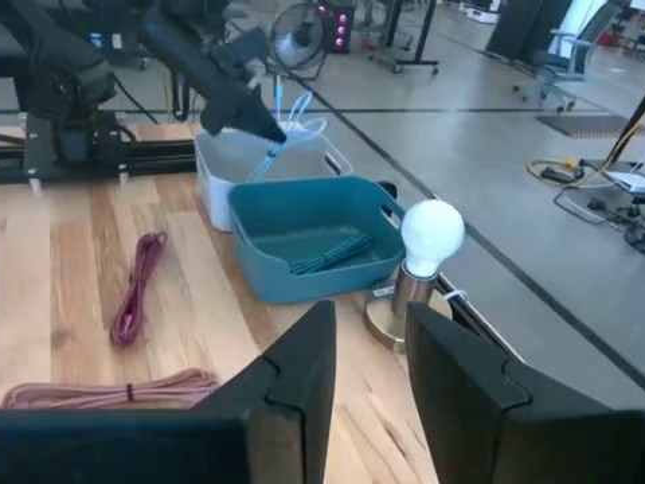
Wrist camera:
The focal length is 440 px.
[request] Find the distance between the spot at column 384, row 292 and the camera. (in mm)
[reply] Roughly 493 mm from the viewpoint.
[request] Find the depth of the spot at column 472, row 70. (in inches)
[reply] It's about 203 in away.
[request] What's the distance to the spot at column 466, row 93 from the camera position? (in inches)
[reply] Estimated at 177 in.
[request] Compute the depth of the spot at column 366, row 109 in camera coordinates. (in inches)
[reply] Roughly 144 in.
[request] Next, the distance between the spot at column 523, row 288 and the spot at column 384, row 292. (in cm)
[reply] Looks like 180 cm.
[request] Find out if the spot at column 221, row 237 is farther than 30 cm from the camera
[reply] Yes.
